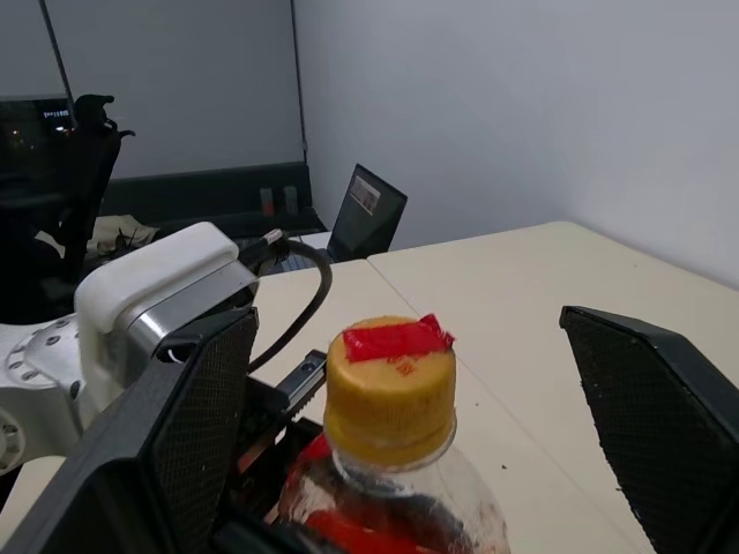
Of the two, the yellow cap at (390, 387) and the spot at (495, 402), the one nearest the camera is the yellow cap at (390, 387).
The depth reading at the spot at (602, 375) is 88 mm.
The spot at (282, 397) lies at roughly 157 mm from the camera.
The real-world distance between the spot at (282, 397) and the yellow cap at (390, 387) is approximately 77 mm.
